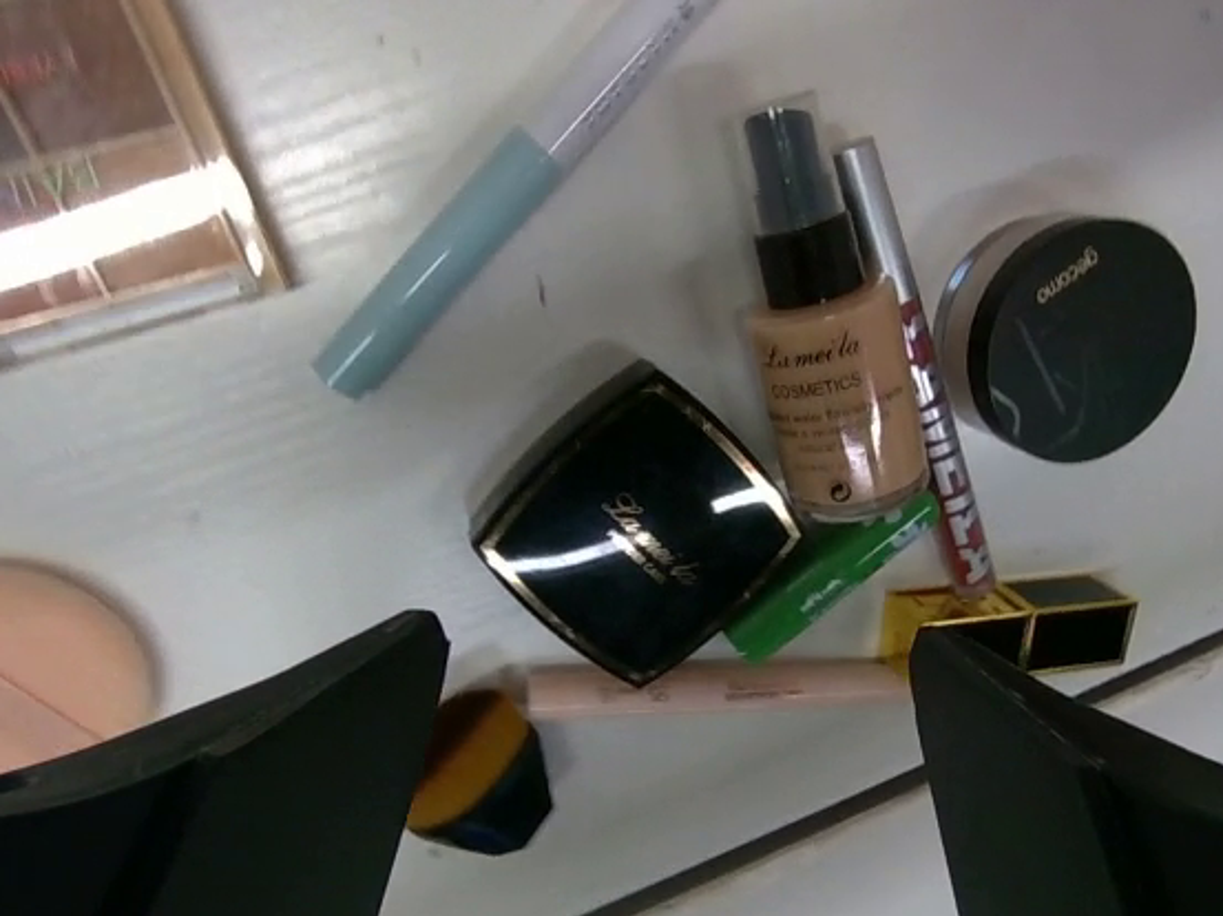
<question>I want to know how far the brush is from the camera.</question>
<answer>Approx. 22.1 cm</answer>
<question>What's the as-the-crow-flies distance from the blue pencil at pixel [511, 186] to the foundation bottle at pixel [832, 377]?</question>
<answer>Approx. 8.1 cm</answer>
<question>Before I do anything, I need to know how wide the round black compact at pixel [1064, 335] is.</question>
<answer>Approx. 6.7 cm</answer>
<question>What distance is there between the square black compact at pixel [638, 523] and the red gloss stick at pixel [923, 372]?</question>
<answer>Approx. 8.4 cm</answer>
